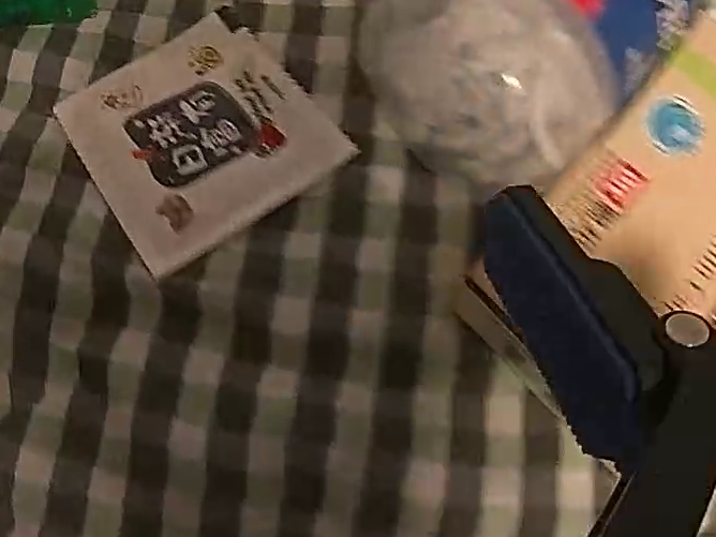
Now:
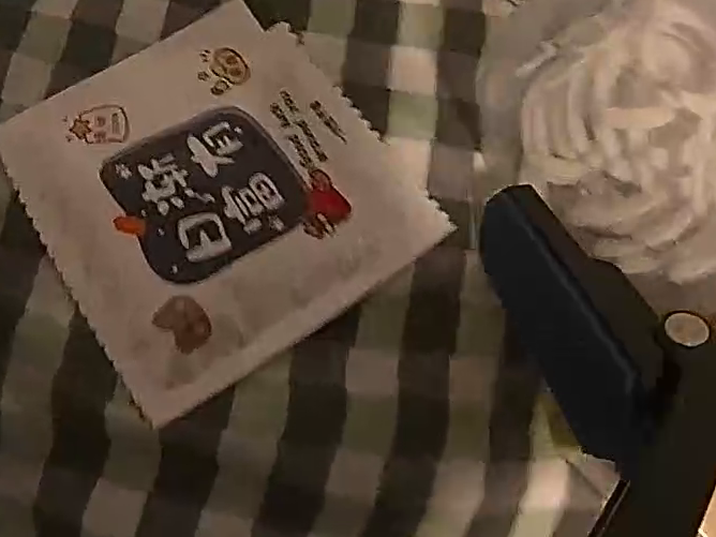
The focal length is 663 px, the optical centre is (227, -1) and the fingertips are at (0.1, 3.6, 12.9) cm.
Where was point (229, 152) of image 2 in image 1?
[206, 108]
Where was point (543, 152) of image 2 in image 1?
[412, 99]
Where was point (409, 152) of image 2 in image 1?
[329, 104]
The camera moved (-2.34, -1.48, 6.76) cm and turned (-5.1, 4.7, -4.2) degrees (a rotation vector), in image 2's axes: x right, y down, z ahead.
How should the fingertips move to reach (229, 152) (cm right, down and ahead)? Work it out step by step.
Same point in image 1: (206, 108)
Lens distortion: small
Corrected for the turn = (206, 108) rotated by (5.1, -4.7, 4.2) degrees = (146, 45)
Shift in y = 45 − 152 = -107 px
Pixels from centre = 45 − (-1) = 46 px
Depth = (focal length × move down − pixels from centre × move ahead) / shift = (663 × (-1.48) − 46 × 6.76) / (-107) = (-981.24 − 310.96) / (-107) = -1292.2 / (-107) = 12.1 cm
Right of the camera = (x − centre x) × depth / focal length = (229 − 227) × 12.1 / 663 = 0.0 cm
Down from the camera = (y − centre y) × depth / focal length = (152 − (-1)) × 12.1 / 663 = 2.8 cm
From the fingertips = (right, down, depth) − fingertips = (0.0, 2.8, 12.1) − (0.1, 3.6, 12.9) = (-0.1, -0.8, -0.8) cm
Between the fingers? yes
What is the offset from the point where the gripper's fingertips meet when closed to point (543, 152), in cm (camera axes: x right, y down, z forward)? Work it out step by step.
Same point in image 1: (412, 99)
Lens distortion: too large to triangulate
Estimated depth ≈ 11.1 cm
Right of the camera ≈ 5.9 cm
Down from the camera ≈ 2.8 cm
From the fingertips = (right, down, depth) − fingertips = (5.9, 2.8, 11.1) − (0.1, 3.6, 12.9) = (5.8, -0.8, -1.8) cm
Between the fingers? no
